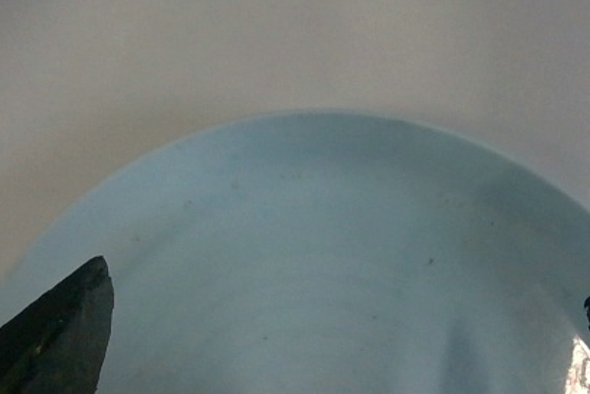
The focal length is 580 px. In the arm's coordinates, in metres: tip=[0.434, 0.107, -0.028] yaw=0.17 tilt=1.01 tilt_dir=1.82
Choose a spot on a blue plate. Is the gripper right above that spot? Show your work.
Blue plate: pixel (332, 222)
Going straight down, the gripper lands at: (360, 333)
Gap right in the image ≈ -0.007 m
Gap up in the image ≈ 0.029 m
Image right, in the arm's axes = (cos(yaw), sin(yaw)) = (cos(0.17), sin(0.17)) = (0.986, 0.169)
Image up, in the arm's axes = (-sin(yaw), cos(yaw)) = (-0.169, 0.986)
Move = gap right * image right + gap up * image up = -0.007 * (0.986, 0.169) + 0.029 * (-0.169, 0.986) = (-0.012, 0.027) m
Target = tip + move = (0.434, 0.107) + (-0.012, 0.027) = (0.422, 0.134) m
Distance to move = sqrt((-0.012)^2 + 0.027^2) = 0.030 m
Lined up (within 0.02 m)? 0.030 >= 0.02, so no
